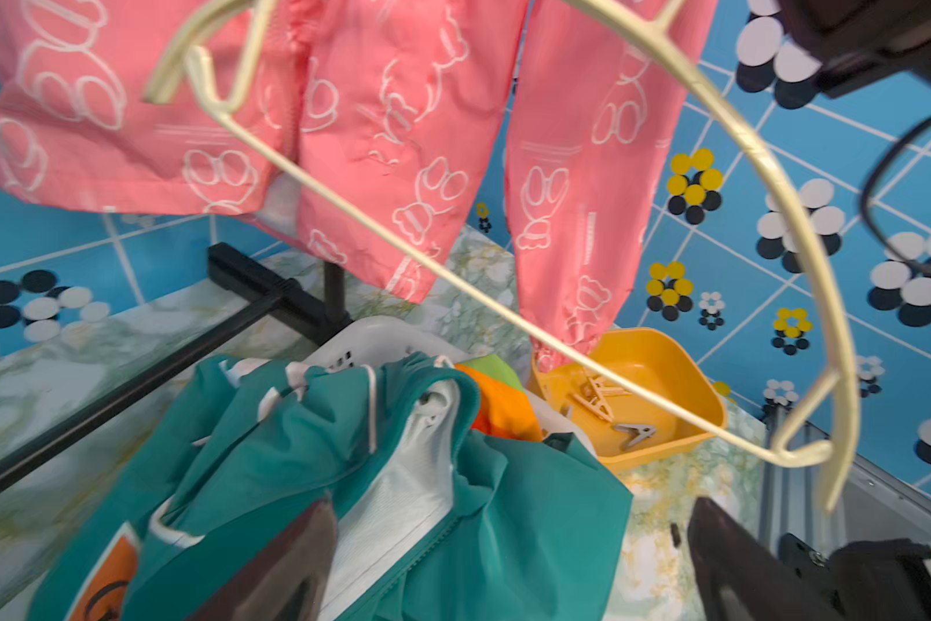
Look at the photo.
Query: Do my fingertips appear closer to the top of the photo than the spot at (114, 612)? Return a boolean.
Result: True.
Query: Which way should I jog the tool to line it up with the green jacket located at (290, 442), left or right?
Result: Left.
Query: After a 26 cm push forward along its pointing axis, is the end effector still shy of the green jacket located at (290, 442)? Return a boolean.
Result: False
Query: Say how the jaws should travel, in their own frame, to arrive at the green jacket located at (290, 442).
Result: Left 12.7 cm, down 8.7 cm and forward 10.7 cm.
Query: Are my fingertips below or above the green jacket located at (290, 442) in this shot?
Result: Below.
